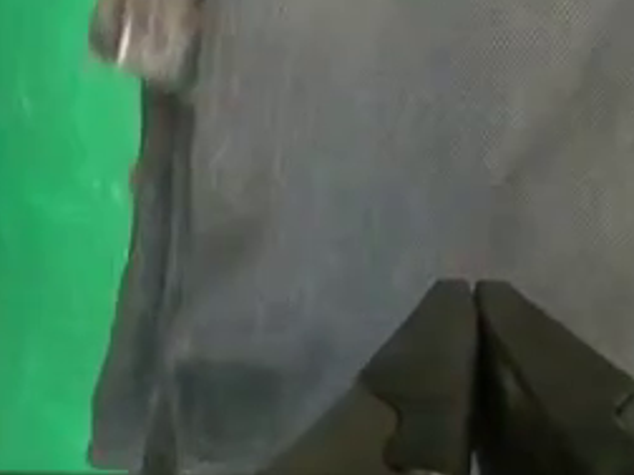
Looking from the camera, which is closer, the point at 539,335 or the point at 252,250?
the point at 539,335

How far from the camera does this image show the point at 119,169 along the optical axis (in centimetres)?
19.8

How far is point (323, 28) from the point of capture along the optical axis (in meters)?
0.156

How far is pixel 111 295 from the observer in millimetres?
203

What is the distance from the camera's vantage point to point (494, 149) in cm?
15.3

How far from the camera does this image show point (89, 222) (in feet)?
0.661

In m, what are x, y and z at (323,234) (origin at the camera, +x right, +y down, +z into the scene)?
(0.001, -0.001, 0.161)

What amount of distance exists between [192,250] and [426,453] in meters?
0.110

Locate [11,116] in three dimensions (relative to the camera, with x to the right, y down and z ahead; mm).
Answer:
(-74, -30, 202)

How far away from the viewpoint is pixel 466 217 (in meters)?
0.156

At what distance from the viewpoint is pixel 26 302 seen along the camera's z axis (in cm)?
20.8

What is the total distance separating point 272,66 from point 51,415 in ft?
0.360

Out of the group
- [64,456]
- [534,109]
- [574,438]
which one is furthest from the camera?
[64,456]

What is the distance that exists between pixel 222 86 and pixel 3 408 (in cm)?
10.7

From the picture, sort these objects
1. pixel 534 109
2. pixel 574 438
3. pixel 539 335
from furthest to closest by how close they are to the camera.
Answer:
pixel 534 109 → pixel 539 335 → pixel 574 438

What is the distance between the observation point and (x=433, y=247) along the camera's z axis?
0.158 metres

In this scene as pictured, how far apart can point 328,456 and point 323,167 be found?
10.0 centimetres

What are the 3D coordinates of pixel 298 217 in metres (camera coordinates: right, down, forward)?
(-0.003, -0.004, 0.162)

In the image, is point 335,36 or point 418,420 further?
point 335,36

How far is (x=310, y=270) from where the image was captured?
0.163 m

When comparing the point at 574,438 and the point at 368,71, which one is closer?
the point at 574,438

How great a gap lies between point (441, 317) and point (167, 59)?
9.3cm
